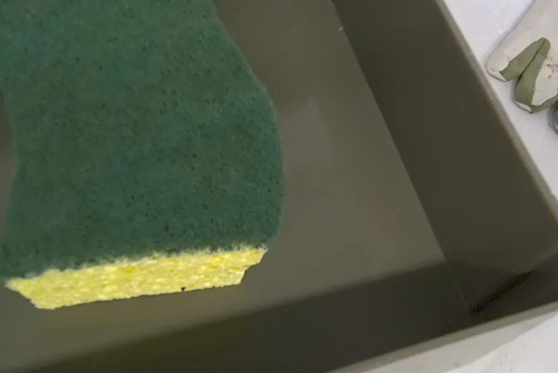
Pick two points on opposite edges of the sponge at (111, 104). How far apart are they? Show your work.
Physical span ≈ 6.8 cm
Edges: (6, 114), (264, 90)
Span in pixels = √((264 − 6)² + (114 − 90)²) = 259 px
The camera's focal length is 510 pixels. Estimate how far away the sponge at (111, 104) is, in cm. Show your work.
Depth = focal length × physical span / span in pixels = 510 × 6.8 / 259 = 13.4 cm
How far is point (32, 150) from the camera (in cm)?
12.7
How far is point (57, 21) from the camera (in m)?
0.143
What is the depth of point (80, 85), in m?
0.136
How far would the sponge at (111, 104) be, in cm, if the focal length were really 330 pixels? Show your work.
Depth = focal length × physical span / span in pixels = 330 × 6.8 / 259 = 8.7 cm
